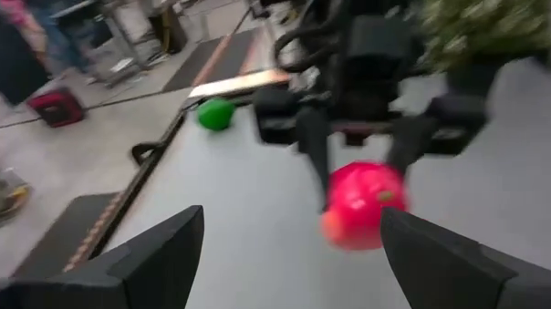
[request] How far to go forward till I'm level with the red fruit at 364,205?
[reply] about 7.5 centimetres
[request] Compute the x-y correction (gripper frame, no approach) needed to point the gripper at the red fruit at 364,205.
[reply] right: 5.3 centimetres; down: 3.3 centimetres
